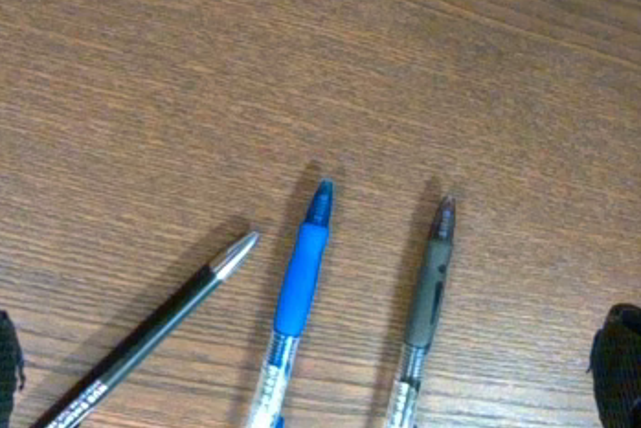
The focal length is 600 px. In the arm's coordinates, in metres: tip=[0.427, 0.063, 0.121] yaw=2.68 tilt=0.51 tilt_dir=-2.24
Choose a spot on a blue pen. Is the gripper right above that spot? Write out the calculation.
Blue pen: pixel (267, 423)
Where the gripper would land: (272, 231)
Error right in the image ≈ -0.001 m
Error up in the image ≈ -0.069 m
Image right, in the arm's axes = (cos(yaw), sin(yaw)) = (cos(2.68), sin(2.68)) = (-0.895, 0.445)
Image up, in the arm's axes = (-sin(yaw), cos(yaw)) = (-0.445, -0.895)
Move = error right * image right + error up * image up = -0.001 * (-0.895, 0.445) + (-0.069) * (-0.445, -0.895) = (0.032, 0.061) m
New position = tip + move = (0.427, 0.063) + (0.032, 0.061) = (0.459, 0.124) m
Distance to move = sqrt(0.032^2 + 0.061^2) = 0.069 m
Lined up (within 0.02 m)? 0.069 >= 0.02, so no
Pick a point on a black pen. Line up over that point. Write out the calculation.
Black pen: pixel (63, 427)
Where the gripper would land: (272, 231)
Error right in the image ≈ -0.073 m
Error up in the image ≈ -0.066 m
Image right, in the arm's axes = (cos(yaw), sin(yaw)) = (cos(2.68), sin(2.68)) = (-0.895, 0.445)
Image up, in the arm's axes = (-sin(yaw), cos(yaw)) = (-0.445, -0.895)
Move = error right * image right + error up * image up = -0.073 * (-0.895, 0.445) + (-0.066) * (-0.445, -0.895) = (0.095, 0.027) m
New position = tip + move = (0.427, 0.063) + (0.095, 0.027) = (0.522, 0.090) m
Distance to move = sqrt(0.095^2 + 0.027^2) = 0.099 m
Lined up before the move (within 0.02 m)? 0.099 >= 0.02, so no
